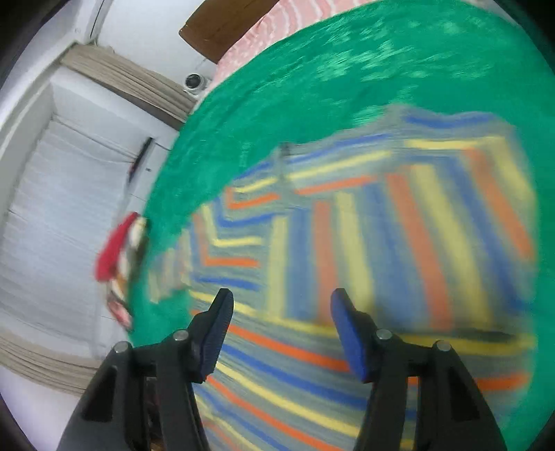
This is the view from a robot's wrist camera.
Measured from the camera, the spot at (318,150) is 9.0 inches away.
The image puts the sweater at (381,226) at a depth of 6.0 inches.
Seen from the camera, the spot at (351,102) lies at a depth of 8.7 inches.
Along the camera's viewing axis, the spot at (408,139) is 6.0 inches out.
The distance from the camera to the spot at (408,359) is 2.4 inches.
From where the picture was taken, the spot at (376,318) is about 5.2 inches away.
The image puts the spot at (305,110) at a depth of 11.0 inches.
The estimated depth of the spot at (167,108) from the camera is 65.5 inches.
